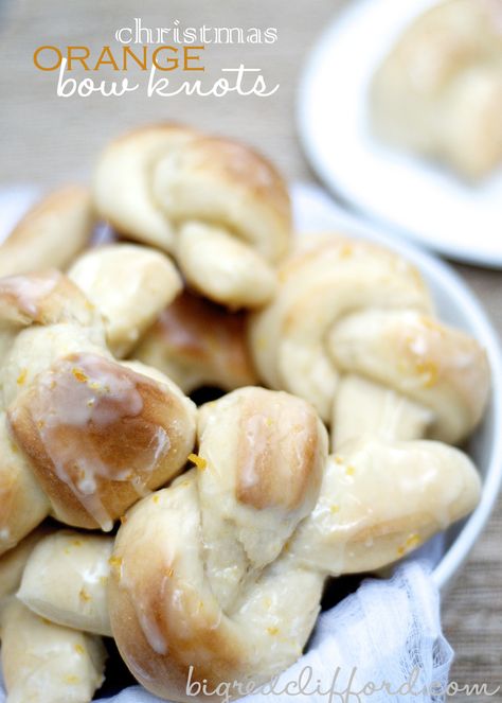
Width-wise, the braided bread knot located at [369, 346] comes in at 57 millimetres.
